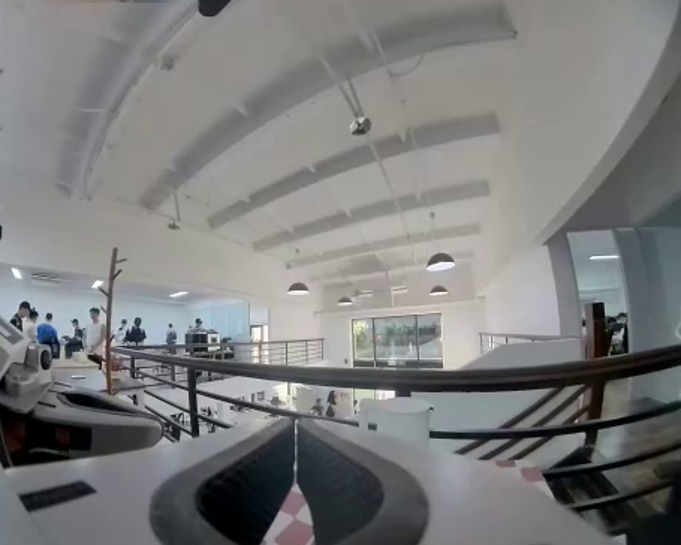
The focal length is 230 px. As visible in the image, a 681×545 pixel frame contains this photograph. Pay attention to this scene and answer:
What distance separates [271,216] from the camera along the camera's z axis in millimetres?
4730

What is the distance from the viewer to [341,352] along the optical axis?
6301 millimetres

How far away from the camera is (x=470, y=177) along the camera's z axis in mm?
3840

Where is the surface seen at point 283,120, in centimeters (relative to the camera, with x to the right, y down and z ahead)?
(-57.5, -175.0, 233.3)

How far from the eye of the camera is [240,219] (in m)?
4.66

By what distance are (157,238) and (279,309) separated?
354.4 centimetres

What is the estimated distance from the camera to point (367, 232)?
5677 mm

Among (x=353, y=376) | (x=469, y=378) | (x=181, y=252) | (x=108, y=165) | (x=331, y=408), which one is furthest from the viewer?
(x=331, y=408)

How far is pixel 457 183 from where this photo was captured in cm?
403.4

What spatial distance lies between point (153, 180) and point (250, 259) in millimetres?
3321

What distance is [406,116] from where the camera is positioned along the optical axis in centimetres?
275.8

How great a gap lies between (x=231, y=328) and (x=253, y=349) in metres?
0.90

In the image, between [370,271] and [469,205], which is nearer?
[469,205]

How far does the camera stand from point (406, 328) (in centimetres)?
615.5

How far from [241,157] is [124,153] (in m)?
1.69

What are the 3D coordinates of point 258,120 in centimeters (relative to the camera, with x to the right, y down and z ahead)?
(-87.6, -181.1, 233.3)

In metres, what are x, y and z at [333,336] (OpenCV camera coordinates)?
(-0.193, 1.877, 6.505)

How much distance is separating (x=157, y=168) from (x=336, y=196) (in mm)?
3122

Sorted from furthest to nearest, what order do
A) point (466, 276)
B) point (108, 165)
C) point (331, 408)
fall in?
point (331, 408), point (466, 276), point (108, 165)

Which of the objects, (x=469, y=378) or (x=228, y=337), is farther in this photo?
(x=228, y=337)

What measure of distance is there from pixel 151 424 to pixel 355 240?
19.760 feet

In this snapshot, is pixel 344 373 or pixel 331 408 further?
pixel 331 408

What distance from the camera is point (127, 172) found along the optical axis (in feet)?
8.02
